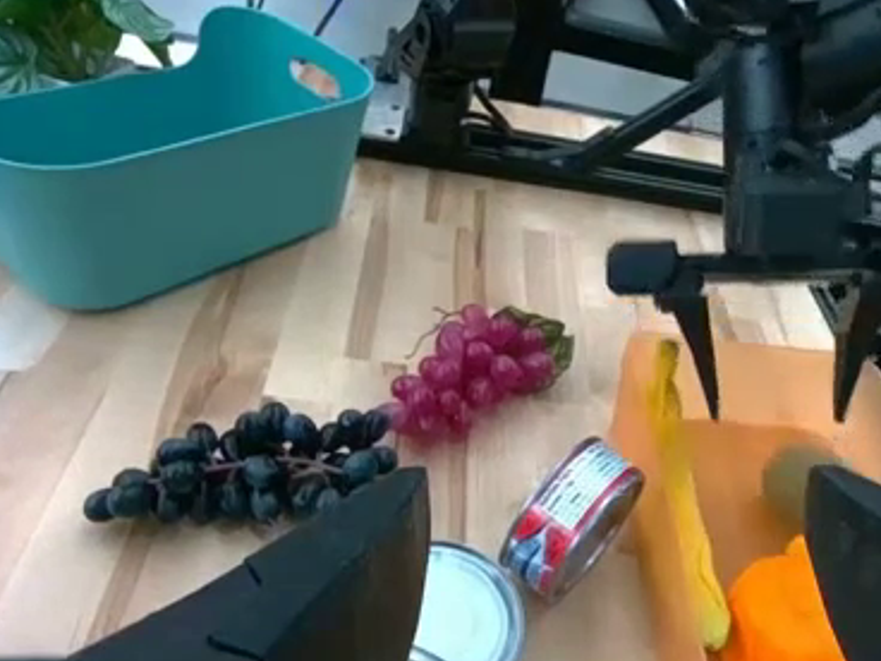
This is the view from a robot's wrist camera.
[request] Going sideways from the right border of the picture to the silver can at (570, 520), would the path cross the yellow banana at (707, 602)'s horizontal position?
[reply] yes
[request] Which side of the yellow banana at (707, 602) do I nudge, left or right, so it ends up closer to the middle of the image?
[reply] right
